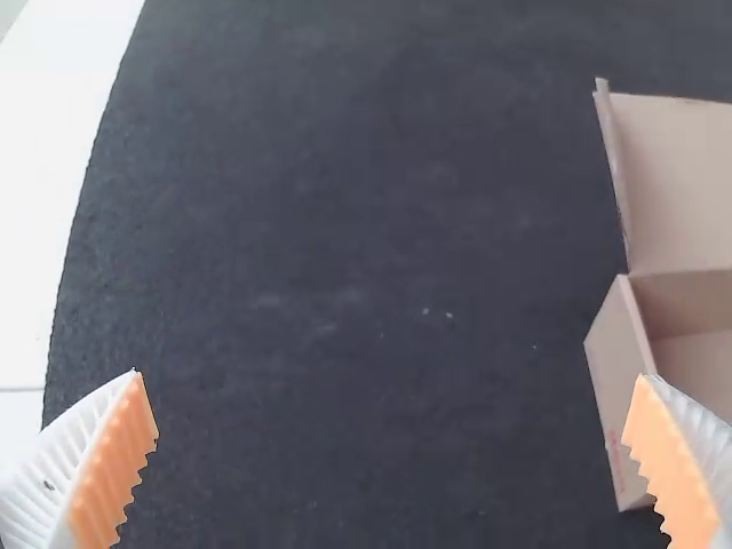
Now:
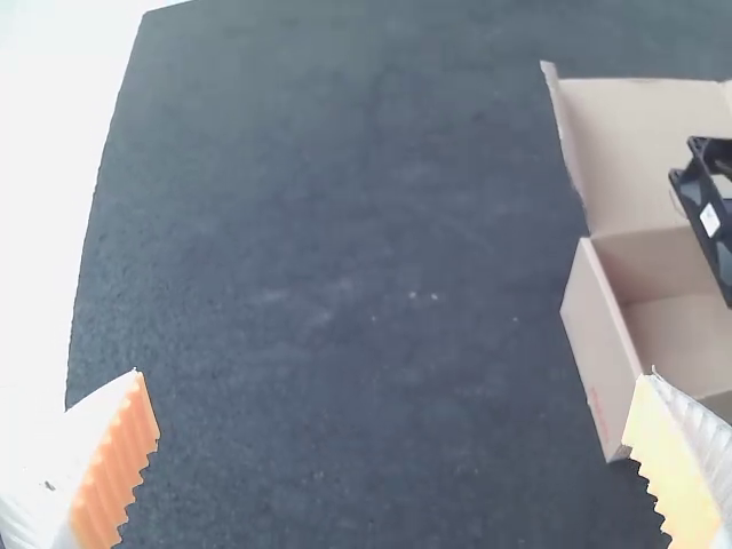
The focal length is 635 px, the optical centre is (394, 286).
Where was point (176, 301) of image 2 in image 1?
[166, 297]
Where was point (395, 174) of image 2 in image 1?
[412, 173]
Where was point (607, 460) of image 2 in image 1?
[621, 509]
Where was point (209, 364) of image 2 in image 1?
[198, 371]
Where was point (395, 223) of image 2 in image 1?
[409, 228]
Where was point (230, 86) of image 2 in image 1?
[240, 61]
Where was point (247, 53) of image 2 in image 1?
[261, 26]
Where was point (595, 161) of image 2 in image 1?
[637, 188]
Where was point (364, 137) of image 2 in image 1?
[381, 129]
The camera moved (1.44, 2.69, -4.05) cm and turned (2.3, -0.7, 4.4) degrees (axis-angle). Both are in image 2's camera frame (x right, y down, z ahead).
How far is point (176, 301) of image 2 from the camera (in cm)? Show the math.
Match in image 1: (166, 297)
Lens distortion: too large to triangulate
Depth by eye ≈ 48.4 cm
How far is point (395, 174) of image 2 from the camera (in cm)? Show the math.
Match in image 1: (412, 173)
Lens distortion: small
Corrected for the turn = (412, 173) rotated by (-2.3, 0.7, -4.4) degrees = (412, 198)
Parallax in y = 198 − 174 = 24 px
Pixels from centre = 198 − 286 = -88 px
Depth = (focal length × move down − pixels from centre × move ahead) / parallax = (635 × 2.69 − (-88) × (-4.05)) / 24 = (1708.15 − 356.4) / 24 = 1351.75 / 24 = 56.3 cm
